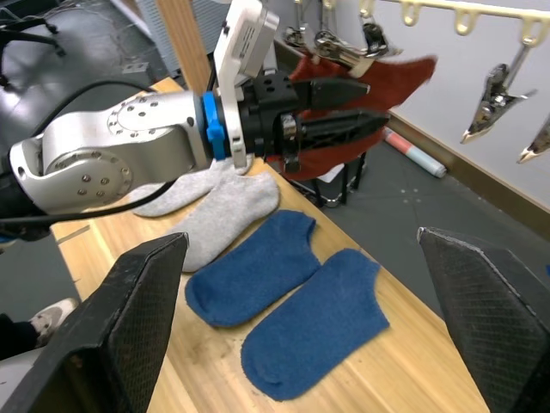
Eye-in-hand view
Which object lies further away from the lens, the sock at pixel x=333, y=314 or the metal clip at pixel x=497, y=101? the sock
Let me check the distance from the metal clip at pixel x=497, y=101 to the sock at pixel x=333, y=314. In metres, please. around 0.237 m
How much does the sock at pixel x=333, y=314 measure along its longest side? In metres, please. around 0.162 m
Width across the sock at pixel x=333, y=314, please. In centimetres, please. around 7.8 cm
